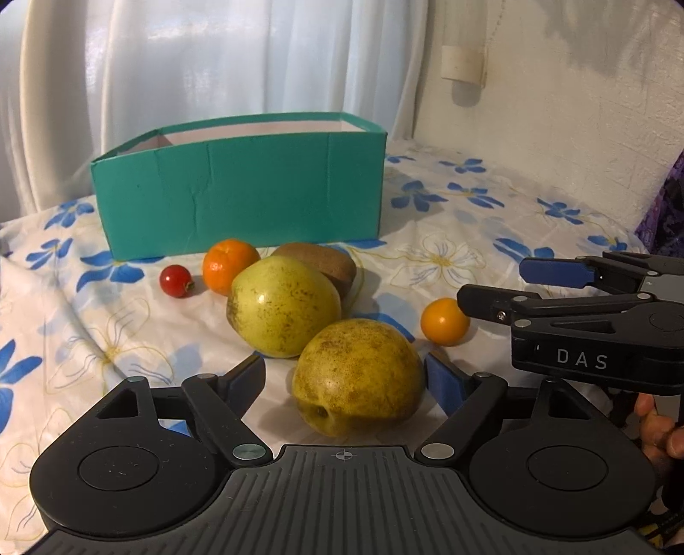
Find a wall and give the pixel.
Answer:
[556,86]

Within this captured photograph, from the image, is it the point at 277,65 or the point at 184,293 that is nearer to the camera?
the point at 184,293

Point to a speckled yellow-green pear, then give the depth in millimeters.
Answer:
(359,378), 113 millimeters

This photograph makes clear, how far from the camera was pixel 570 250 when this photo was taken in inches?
13.31

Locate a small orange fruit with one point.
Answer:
[445, 320]

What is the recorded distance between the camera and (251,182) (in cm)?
26.0

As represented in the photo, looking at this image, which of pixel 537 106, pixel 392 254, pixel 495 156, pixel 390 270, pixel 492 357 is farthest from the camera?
pixel 495 156

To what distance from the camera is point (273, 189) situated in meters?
0.268

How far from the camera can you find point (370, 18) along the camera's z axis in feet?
1.649

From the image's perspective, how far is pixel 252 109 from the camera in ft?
1.711

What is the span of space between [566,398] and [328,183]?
250mm

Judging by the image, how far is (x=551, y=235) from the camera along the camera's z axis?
0.372 m

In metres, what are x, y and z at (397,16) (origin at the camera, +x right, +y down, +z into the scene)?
(0.134, -0.635, 0.560)

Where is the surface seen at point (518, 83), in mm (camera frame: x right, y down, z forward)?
(374, -421, 501)

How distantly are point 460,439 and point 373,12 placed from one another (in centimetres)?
74.6

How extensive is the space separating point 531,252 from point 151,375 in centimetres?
38.6

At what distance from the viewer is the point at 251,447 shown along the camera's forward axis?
0.062 m

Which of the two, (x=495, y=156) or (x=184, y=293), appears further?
(x=495, y=156)

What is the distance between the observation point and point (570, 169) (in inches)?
19.22

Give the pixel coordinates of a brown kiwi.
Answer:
[323,265]

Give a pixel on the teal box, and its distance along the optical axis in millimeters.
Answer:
[240, 188], 261 millimeters

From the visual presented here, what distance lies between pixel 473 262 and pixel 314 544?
0.294 meters

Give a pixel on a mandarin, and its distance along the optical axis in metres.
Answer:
(229,265), 0.222 metres
